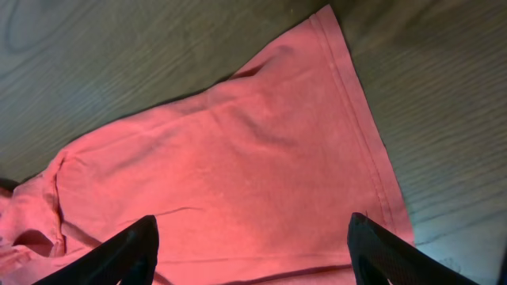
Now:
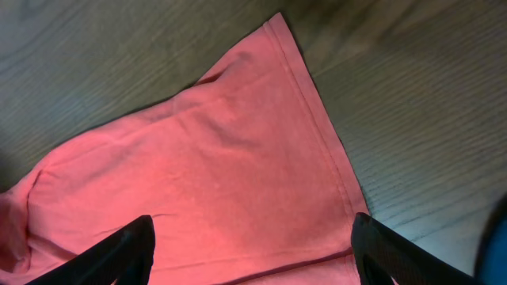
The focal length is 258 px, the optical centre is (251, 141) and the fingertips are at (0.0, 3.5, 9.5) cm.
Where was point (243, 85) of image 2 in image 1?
[283, 80]
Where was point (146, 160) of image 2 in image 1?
[176, 152]
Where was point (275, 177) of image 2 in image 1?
[310, 178]
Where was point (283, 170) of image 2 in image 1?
[319, 172]
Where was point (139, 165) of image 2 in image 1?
[168, 158]
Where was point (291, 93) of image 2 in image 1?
[334, 92]
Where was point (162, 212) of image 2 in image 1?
[188, 205]
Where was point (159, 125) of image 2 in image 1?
[191, 118]
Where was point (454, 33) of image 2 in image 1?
[490, 19]
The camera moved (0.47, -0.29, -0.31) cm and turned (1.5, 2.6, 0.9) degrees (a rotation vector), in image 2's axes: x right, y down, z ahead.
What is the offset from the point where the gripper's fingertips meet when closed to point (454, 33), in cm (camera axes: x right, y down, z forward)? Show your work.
Match in image 1: (490, 19)
Lens distortion: small, but the parallax is too slight for a reliable depth
Depth by eye ≈ 18.6 cm
Right of the camera ≈ 14.8 cm
Down from the camera ≈ -7.9 cm
Offset = (right, down, depth) - fingertips = (14.8, -7.9, 18.6) - (0.0, 3.5, 9.5) = (14.8, -11.4, 9.1) cm
Between the fingers? no
